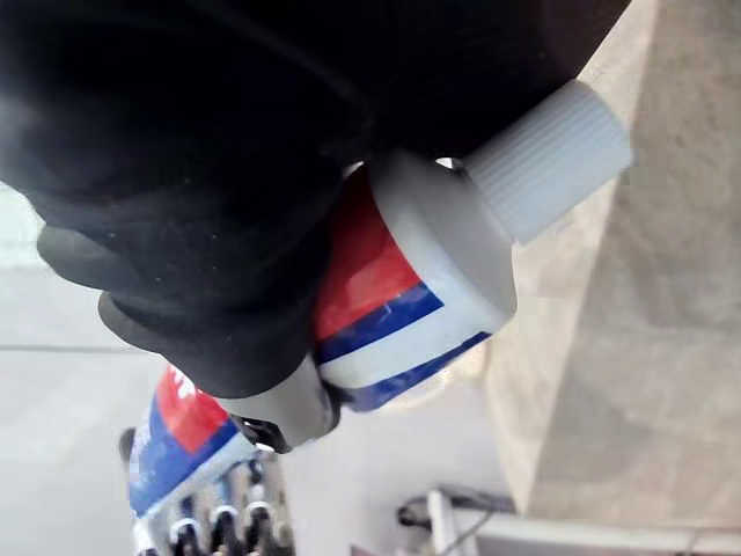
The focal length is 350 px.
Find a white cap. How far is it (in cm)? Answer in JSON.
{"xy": [544, 165], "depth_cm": 7.2}
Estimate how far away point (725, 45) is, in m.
0.105
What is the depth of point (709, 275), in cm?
13.8
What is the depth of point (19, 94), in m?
0.037
